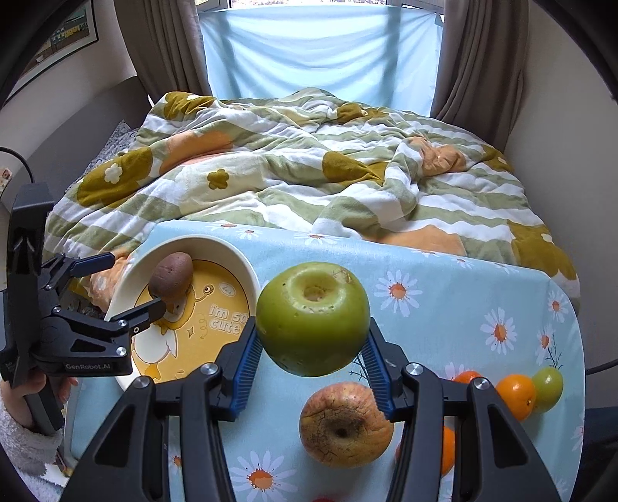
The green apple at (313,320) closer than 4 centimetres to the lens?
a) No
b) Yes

a

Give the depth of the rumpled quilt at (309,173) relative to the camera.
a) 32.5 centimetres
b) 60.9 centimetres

b

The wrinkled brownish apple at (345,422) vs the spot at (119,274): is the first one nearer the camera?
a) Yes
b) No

a

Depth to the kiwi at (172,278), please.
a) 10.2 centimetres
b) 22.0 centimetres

b

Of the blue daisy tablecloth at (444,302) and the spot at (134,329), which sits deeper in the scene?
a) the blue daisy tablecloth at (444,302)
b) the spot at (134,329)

a

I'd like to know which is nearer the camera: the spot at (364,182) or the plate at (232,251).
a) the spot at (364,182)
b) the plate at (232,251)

b

